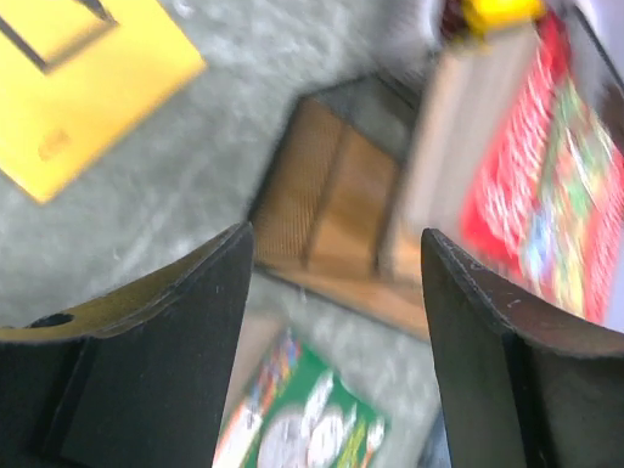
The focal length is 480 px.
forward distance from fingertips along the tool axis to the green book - 7 millimetres
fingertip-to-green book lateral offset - left: 37 millimetres
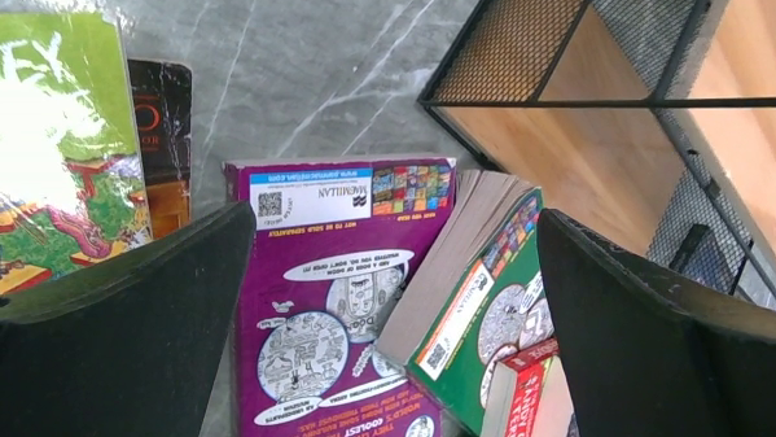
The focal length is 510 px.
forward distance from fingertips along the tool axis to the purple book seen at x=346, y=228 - 65 millimetres
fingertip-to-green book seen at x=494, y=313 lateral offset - right: 57 millimetres
